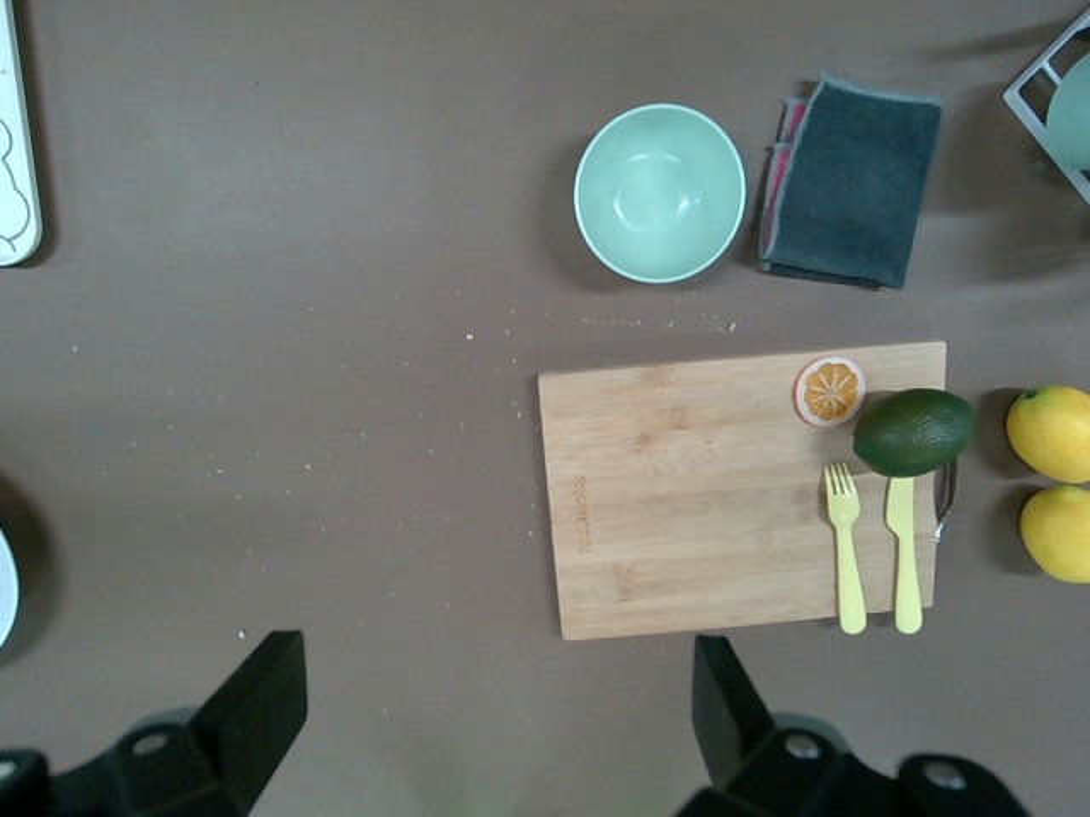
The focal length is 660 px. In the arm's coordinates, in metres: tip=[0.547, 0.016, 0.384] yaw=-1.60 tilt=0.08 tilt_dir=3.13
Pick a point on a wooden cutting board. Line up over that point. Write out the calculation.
Wooden cutting board: pixel (687, 492)
Where the gripper would land: (530, 390)
Error right in the picture: about 0.131 m
Error up in the picture: about -0.086 m
Picture right, in the arm's axes = (cos(yaw), sin(yaw)) = (cos(-1.60), sin(-1.60)) = (-0.029, -1.000)
Picture up, in the arm's axes = (-sin(yaw), cos(yaw)) = (1.000, -0.029)
Move = error right * picture right + error up * picture up = 0.131 * (-0.029, -1.000) + (-0.086) * (1.000, -0.029) = (-0.090, -0.129) m
New position = tip + move = (0.547, 0.016) + (-0.090, -0.129) = (0.457, -0.113) m
Distance to move = sqrt((-0.090)^2 + (-0.129)^2) = 0.157 m
Lined up to begin with (within 0.02 m)? 0.157 >= 0.02, so no
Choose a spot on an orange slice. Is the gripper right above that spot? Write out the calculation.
Orange slice: pixel (830, 387)
Where the gripper would land: (530, 390)
Error right in the picture: about 0.242 m
Error up in the picture: about 0.003 m
Picture right, in the arm's axes = (cos(yaw), sin(yaw)) = (cos(-1.60), sin(-1.60)) = (-0.029, -1.000)
Picture up, in the arm's axes = (-sin(yaw), cos(yaw)) = (1.000, -0.029)
Move = error right * picture right + error up * picture up = 0.242 * (-0.029, -1.000) + 0.003 * (1.000, -0.029) = (-0.004, -0.242) m
New position = tip + move = (0.547, 0.016) + (-0.004, -0.242) = (0.543, -0.226) m
Distance to move = sqrt((-0.004)^2 + (-0.242)^2) = 0.242 m
Lined up (within 0.02 m)? 0.242 >= 0.02, so no
